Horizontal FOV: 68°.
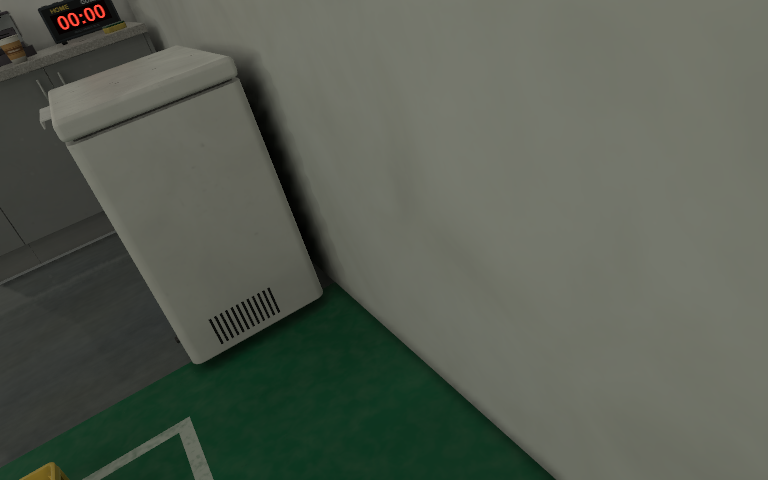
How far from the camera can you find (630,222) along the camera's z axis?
644mm

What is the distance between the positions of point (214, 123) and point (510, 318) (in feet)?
3.209

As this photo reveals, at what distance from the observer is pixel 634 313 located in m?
0.711

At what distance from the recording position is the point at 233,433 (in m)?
1.512

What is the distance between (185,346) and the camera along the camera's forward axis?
1.715 m

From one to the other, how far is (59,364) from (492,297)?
1740mm

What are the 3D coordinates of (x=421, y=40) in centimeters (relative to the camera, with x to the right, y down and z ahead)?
(5.5, -29.5, 83.4)

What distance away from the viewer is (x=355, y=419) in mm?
1441

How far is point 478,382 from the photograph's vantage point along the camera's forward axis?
1.281m

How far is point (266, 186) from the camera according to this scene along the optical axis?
1.666 meters

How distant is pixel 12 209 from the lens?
268.2cm

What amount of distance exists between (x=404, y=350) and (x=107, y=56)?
6.876 feet

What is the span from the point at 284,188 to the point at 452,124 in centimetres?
123.9

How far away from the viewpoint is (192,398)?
1679mm

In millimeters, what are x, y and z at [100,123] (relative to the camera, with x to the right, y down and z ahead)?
(-701, -288, 1396)

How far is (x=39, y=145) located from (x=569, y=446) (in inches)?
105.03

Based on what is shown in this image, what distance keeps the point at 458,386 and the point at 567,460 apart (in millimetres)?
377

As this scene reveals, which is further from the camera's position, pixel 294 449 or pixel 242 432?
pixel 242 432

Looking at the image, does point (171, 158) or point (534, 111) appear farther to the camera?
point (171, 158)

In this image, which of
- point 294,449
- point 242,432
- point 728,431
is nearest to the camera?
point 728,431

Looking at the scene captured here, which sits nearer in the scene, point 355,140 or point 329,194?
point 355,140

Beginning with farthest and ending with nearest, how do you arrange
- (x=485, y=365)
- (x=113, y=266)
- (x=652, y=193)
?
(x=113, y=266) → (x=485, y=365) → (x=652, y=193)

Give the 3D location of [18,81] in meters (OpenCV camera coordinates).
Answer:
(-1.638, -0.711, 2.533)
